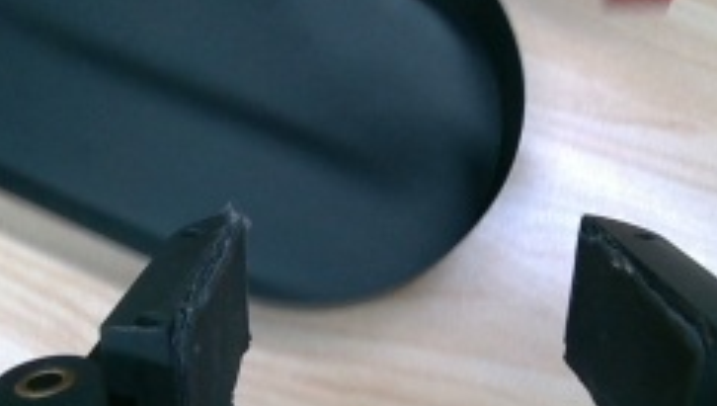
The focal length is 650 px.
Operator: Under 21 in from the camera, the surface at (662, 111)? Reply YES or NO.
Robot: YES
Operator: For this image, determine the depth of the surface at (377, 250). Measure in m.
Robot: 0.240 m
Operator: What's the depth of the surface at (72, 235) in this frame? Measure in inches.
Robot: 9.5 in
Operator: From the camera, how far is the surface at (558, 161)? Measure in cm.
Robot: 25.1 cm
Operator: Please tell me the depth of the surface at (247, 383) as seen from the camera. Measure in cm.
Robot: 22.8 cm
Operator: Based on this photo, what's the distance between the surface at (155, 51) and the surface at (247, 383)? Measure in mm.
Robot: 134 mm
